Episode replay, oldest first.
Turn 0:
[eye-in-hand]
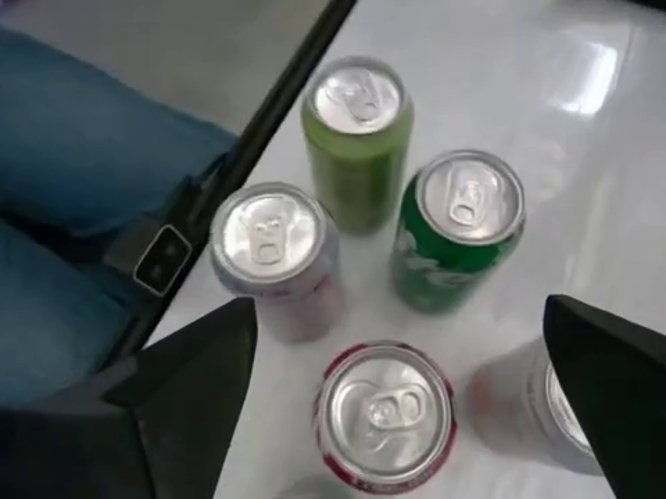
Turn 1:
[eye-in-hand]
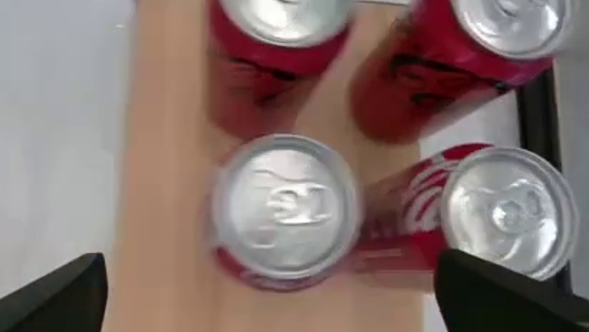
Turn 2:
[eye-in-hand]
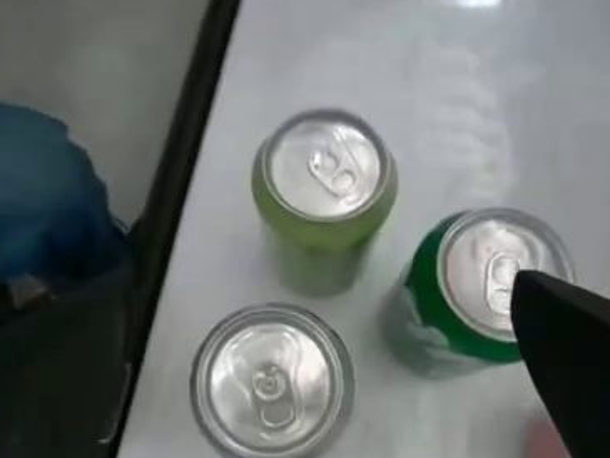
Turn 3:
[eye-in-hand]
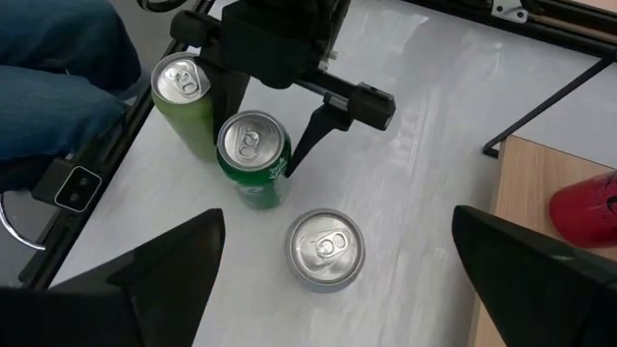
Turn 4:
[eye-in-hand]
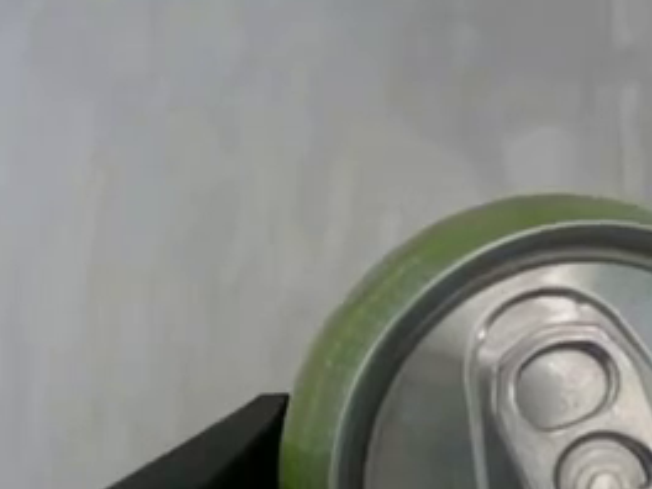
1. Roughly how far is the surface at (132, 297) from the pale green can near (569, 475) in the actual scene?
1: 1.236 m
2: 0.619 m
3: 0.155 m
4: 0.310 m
3
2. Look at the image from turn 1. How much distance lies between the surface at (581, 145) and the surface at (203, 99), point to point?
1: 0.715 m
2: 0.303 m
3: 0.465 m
2
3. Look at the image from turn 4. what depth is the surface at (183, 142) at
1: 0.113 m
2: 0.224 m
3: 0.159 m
2
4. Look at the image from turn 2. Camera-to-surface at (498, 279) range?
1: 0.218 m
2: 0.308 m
1
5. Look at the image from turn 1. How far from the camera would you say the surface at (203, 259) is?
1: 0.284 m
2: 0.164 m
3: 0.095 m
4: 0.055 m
1
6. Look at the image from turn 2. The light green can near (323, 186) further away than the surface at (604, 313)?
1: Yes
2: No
1
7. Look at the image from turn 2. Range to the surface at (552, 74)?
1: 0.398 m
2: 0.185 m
1
